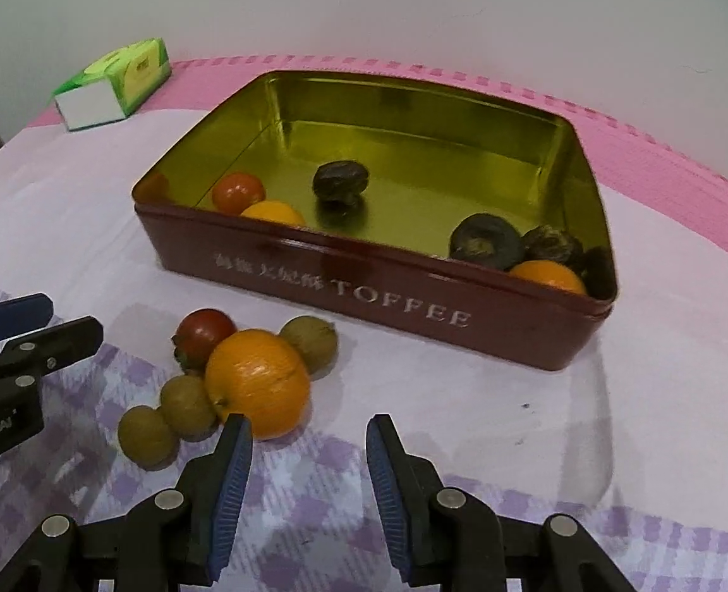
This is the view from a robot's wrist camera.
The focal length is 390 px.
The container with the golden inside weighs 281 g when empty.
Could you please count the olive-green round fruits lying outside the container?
Three fruits
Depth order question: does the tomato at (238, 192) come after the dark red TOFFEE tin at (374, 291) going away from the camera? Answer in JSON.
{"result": true}
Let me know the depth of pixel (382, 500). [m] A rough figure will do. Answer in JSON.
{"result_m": 0.09}
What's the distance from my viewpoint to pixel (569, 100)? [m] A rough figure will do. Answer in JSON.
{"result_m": 0.36}
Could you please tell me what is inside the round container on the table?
The container is actually rectangular, and it holds some orange, red and dark round items.
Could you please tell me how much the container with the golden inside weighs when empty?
281 g
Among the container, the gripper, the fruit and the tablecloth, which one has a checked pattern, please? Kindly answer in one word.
Tablecloth
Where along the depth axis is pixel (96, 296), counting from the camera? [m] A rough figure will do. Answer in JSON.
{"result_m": 0.19}
